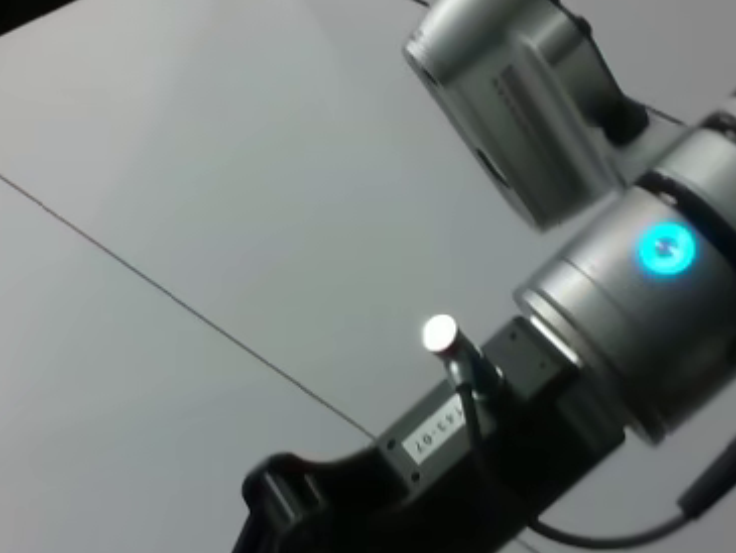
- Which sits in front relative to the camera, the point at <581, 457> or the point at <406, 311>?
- the point at <581, 457>
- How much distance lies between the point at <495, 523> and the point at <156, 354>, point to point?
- 368 millimeters
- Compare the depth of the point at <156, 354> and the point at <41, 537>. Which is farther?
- the point at <156, 354>
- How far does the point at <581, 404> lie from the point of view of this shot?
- 308 millimeters
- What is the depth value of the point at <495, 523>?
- 318 millimeters
